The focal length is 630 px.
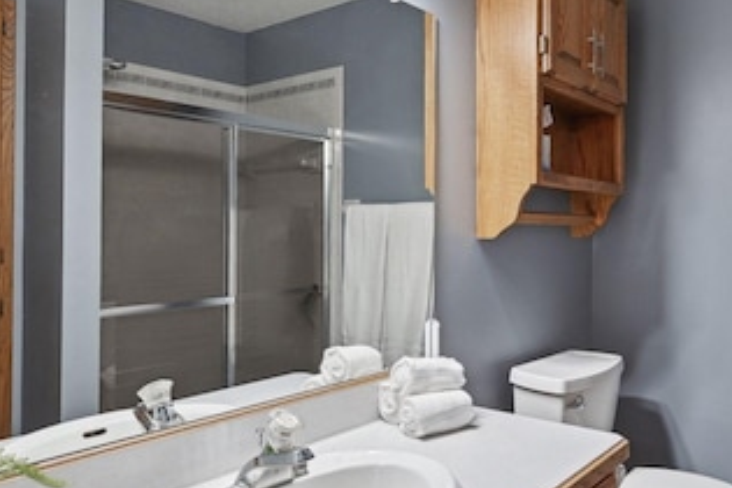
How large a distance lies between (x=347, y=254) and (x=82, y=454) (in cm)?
63

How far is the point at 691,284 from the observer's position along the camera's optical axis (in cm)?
210

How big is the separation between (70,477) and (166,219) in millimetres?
415

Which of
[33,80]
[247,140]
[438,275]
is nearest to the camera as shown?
[33,80]

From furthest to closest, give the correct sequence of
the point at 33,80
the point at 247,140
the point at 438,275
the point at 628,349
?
the point at 628,349 → the point at 438,275 → the point at 247,140 → the point at 33,80

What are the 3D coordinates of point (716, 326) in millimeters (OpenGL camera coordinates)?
(1245, -296, -2037)

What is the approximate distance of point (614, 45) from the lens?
2.05 metres

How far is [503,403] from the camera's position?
196 centimetres

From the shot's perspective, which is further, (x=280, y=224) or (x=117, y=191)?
(x=280, y=224)

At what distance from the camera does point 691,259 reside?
2.10 metres

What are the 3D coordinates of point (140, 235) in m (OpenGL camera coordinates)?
(-0.35, 0.01, -1.14)

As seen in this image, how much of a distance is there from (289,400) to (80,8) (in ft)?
2.58

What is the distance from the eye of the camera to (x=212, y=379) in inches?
49.2

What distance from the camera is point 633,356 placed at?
7.46 ft

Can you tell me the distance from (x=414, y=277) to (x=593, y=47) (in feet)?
3.19

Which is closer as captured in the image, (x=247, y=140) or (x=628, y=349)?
(x=247, y=140)

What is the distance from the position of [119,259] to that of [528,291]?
1338 millimetres

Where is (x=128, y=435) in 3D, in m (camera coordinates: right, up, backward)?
(-0.37, -0.31, -1.14)

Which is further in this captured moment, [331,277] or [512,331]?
[512,331]

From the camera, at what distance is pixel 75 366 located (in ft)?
3.58

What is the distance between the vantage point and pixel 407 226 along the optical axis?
161cm

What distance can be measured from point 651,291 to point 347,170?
1386 millimetres

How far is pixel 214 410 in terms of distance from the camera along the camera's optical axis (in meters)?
1.24
